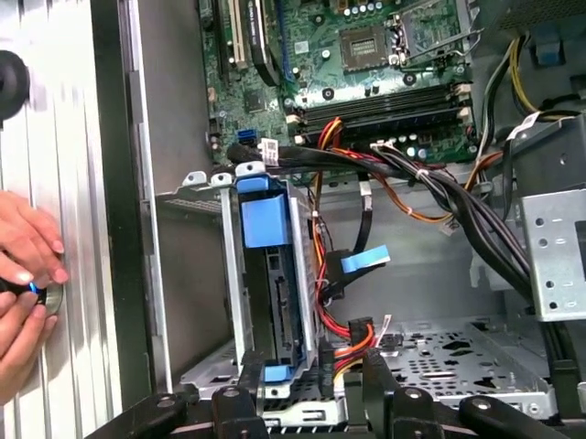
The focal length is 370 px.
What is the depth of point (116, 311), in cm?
19.7
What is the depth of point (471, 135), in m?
0.31
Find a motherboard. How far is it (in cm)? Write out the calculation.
Pixel: (294, 66)
Opposite edges: (207, 82), (470, 81)
Size in the image = √((470 − 207)² + (82 − 81)²) = 263 px
True size ≈ 24.6 cm
Depth = focal length × true size / size in the image = 370 × 24.6 / 263 = 34.6 cm
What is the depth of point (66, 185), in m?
0.41
